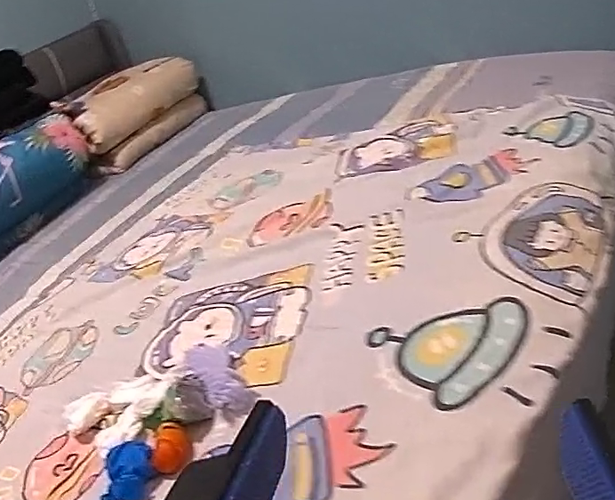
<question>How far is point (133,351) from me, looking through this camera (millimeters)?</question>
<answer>Around 799 millimeters</answer>
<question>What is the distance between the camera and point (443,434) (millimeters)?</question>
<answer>Around 453 millimeters</answer>
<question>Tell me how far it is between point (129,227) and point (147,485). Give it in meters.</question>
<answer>Around 0.90 meters</answer>
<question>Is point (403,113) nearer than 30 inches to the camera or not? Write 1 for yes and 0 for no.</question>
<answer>0</answer>
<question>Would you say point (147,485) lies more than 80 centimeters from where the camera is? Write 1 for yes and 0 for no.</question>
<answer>0</answer>
